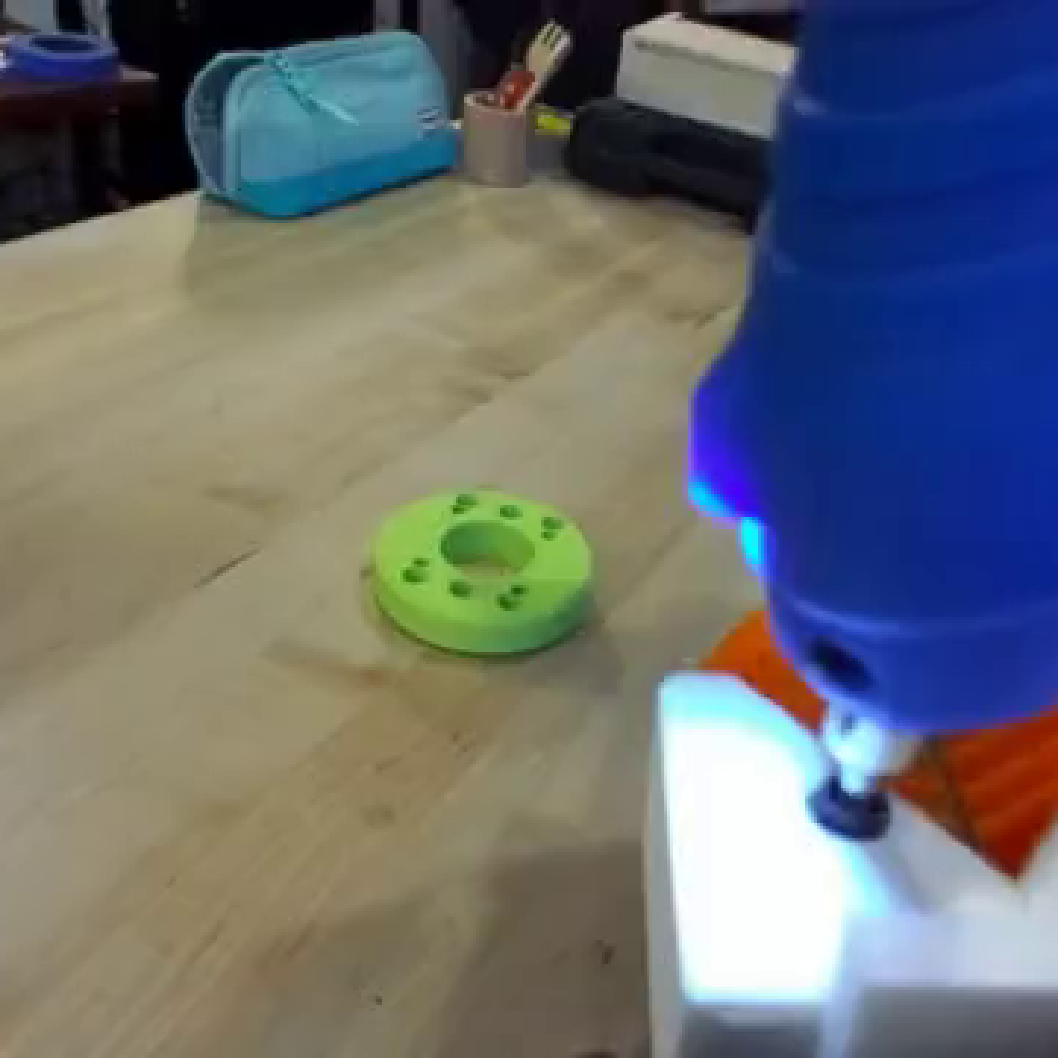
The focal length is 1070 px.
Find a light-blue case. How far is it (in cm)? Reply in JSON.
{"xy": [318, 130], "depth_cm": 73.4}
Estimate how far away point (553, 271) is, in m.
0.735
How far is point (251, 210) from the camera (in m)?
0.741
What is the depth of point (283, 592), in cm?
42.2
